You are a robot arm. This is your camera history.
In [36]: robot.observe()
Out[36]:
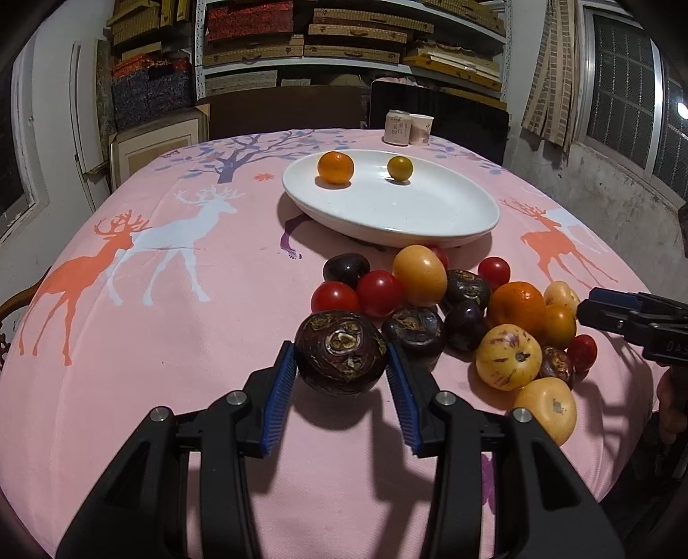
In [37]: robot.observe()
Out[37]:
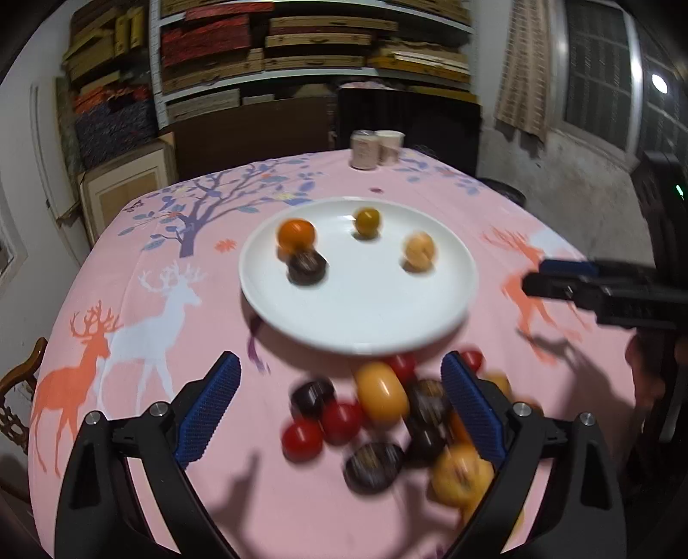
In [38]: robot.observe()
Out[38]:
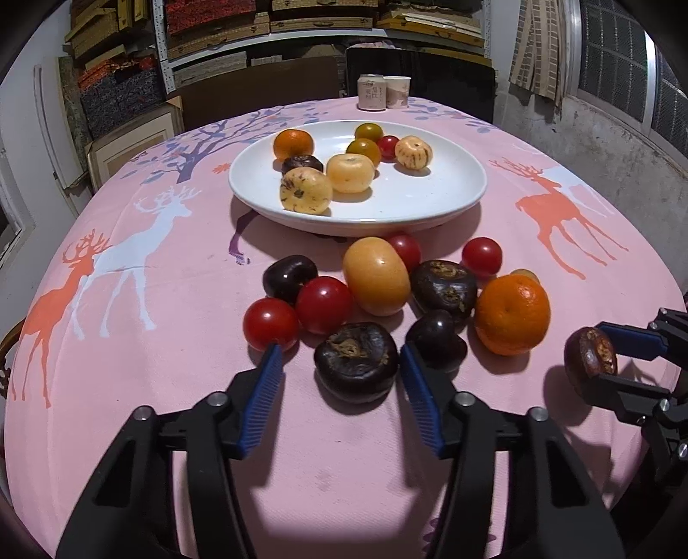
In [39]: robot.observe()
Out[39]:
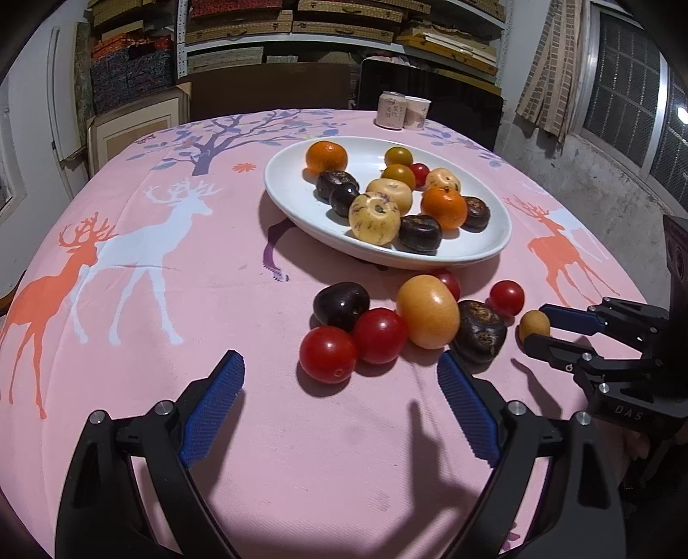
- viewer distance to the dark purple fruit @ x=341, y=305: 14.6 cm
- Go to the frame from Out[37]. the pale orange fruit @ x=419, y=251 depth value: 29.0 cm
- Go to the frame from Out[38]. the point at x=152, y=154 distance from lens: 44.6 cm
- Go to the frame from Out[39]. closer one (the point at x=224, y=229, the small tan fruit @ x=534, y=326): the small tan fruit @ x=534, y=326
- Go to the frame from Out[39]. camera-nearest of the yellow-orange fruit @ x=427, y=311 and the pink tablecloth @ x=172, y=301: the yellow-orange fruit
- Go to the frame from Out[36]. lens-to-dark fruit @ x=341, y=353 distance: 10.7 cm
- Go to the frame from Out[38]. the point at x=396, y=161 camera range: 28.4 cm
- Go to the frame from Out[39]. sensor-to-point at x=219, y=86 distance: 94.3 cm
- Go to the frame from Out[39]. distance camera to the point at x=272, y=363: 14.2 cm
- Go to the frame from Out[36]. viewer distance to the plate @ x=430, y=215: 28.8 cm
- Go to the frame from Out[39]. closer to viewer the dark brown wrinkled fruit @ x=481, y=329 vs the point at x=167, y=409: the point at x=167, y=409
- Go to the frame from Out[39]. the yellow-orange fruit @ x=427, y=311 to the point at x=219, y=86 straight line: 143.6 cm
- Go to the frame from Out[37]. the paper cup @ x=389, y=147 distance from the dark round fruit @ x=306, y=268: 46.7 cm
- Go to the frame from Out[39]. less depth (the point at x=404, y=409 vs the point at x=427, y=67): the point at x=404, y=409
